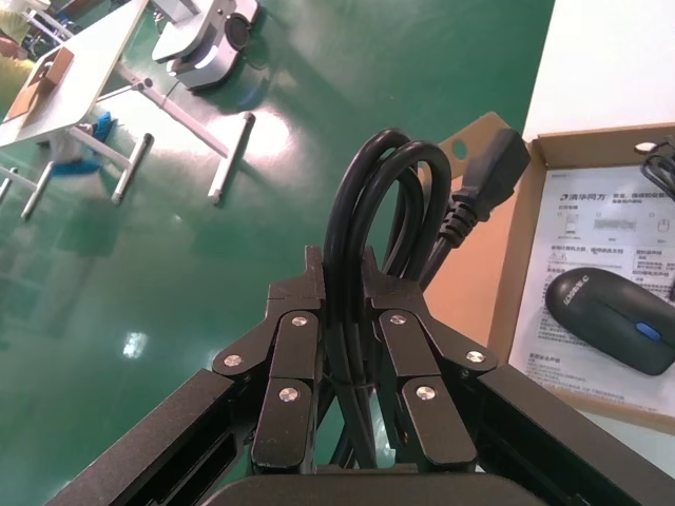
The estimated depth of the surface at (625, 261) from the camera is 0.41 m.
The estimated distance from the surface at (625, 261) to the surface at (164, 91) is 2.80 m.
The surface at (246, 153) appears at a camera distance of 2.04 m.
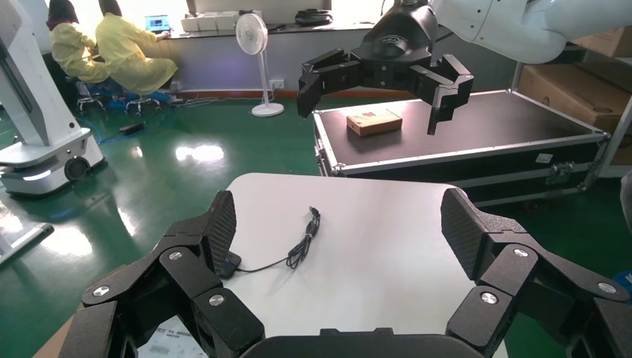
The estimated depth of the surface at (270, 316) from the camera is 0.51 m.
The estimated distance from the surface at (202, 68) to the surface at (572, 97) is 3.39 m.
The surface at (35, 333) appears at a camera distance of 1.33 m.
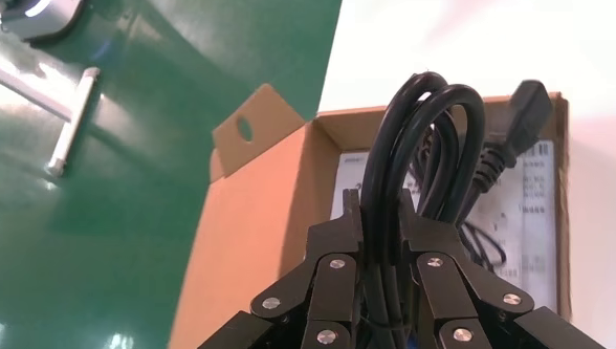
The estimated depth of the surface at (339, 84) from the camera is 0.42 m.
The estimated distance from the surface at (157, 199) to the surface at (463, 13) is 1.33 m.
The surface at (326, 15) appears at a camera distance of 1.60 m.
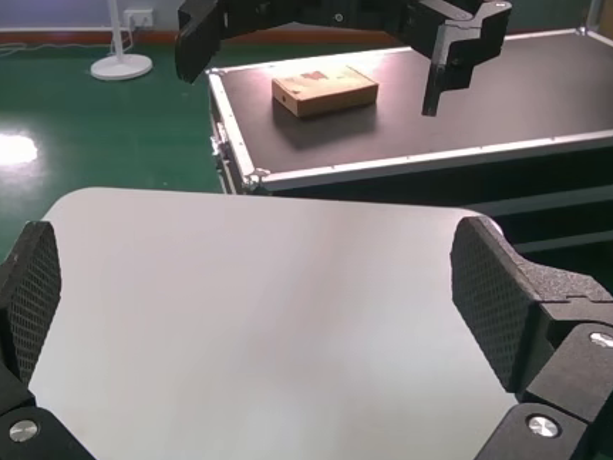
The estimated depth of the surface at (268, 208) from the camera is 0.81 m.
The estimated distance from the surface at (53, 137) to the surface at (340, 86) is 1.49 m.
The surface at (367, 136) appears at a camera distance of 1.60 m.
